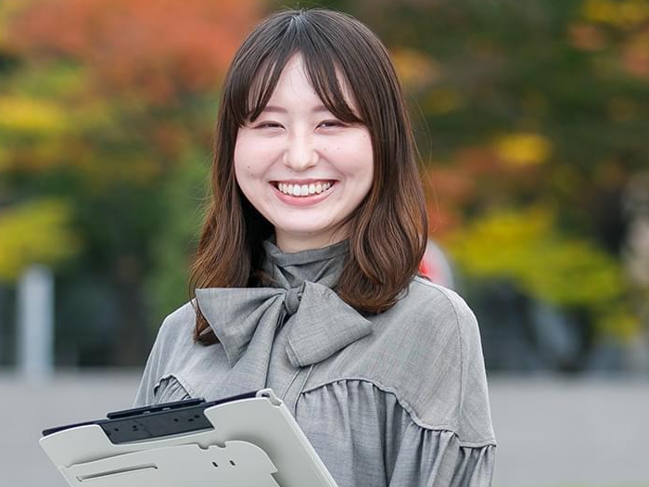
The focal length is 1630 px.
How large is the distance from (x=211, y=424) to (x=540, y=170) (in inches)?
623

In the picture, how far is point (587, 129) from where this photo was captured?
14.4m

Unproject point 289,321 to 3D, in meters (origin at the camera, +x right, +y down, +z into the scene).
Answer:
(-0.04, 0.09, 1.87)

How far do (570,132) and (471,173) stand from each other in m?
2.58

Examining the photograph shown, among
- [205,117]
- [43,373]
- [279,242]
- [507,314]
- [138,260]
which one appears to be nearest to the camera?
[279,242]

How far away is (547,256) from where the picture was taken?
62.0 ft

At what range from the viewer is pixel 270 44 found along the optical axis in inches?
75.2

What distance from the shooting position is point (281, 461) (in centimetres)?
162

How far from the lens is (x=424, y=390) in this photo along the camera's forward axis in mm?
1785

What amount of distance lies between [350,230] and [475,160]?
15.0 metres

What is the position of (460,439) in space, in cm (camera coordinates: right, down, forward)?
(15, 21, 177)

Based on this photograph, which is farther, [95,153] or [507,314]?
[507,314]

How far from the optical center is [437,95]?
14.8m

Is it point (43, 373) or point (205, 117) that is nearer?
point (43, 373)

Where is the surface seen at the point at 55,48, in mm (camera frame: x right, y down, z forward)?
(-2720, -1964, 16442)

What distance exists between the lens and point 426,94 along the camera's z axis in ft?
48.0

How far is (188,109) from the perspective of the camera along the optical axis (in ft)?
54.7

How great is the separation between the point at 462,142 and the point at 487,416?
43.2 feet

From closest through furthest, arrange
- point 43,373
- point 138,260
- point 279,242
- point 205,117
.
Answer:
point 279,242
point 43,373
point 205,117
point 138,260

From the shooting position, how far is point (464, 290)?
22.7m

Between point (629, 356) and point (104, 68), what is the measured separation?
1628 centimetres

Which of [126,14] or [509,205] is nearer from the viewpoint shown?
[126,14]

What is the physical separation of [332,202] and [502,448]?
417 inches
